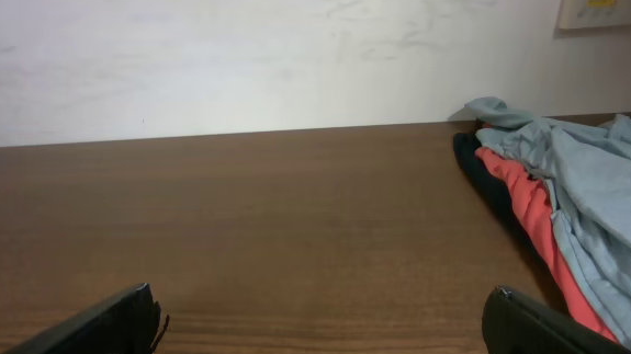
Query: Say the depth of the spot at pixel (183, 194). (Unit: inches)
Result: 18.6 in
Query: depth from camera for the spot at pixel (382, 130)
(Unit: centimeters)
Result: 60.3 cm
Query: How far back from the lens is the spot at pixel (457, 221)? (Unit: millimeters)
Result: 381 mm
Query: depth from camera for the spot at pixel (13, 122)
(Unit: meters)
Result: 0.642 m
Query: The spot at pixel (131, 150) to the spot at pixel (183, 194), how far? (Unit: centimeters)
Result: 21.0 cm
